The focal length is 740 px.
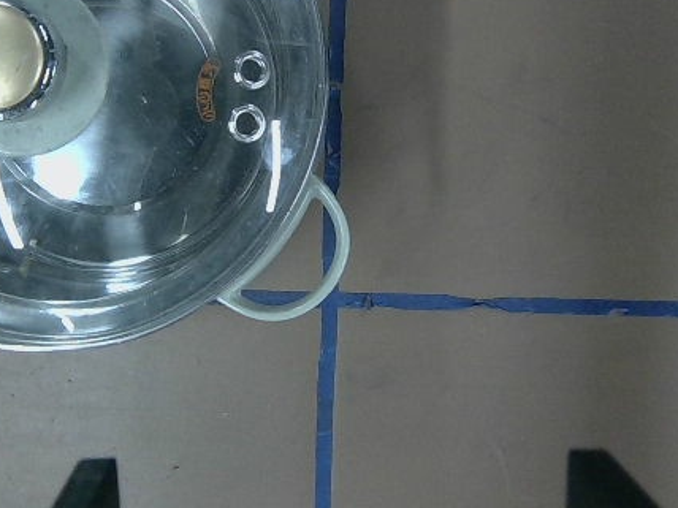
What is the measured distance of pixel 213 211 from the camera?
0.369 m

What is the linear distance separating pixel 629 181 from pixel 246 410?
27.4cm

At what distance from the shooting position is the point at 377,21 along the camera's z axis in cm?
43.9

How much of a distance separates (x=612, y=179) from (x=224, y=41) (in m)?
0.248

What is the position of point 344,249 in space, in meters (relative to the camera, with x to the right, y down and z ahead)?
(0.002, -0.002, 0.342)

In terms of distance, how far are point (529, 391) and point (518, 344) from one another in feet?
0.100

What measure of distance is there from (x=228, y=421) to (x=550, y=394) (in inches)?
7.86

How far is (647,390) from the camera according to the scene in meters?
0.476

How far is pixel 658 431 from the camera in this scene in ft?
1.575

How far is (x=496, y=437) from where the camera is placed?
18.69 inches

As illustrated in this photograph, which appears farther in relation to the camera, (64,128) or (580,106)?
(580,106)

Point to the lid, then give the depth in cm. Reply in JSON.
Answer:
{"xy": [140, 141], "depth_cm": 40.5}

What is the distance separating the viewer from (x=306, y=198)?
0.322 meters

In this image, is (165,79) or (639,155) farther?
(639,155)

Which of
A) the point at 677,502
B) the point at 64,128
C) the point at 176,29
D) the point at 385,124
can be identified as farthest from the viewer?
the point at 677,502

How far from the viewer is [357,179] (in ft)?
1.477

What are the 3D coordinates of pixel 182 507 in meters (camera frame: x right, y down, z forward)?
(-0.098, 0.159, 0.468)

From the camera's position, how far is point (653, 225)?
46.4 centimetres
